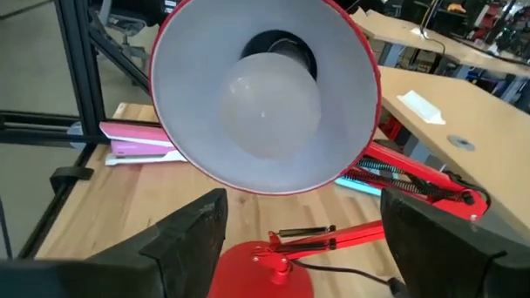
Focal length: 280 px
need to line up on the white lightbulb near [266, 104], how much each way
[A] left by 1.7 centimeters / down by 2.9 centimeters
[B] left by 1.7 centimeters / up by 2.9 centimeters
-> B
Please report the distance between the lens and the white lightbulb near [266, 104].
[A] 15.2 centimeters
[B] 7.3 centimeters
-> A
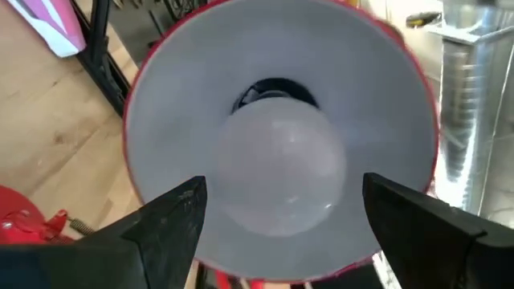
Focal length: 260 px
Please report the distance between the lens and the lightbulb near [276, 173].
[A] 13.8 centimeters
[B] 8.8 centimeters
-> A
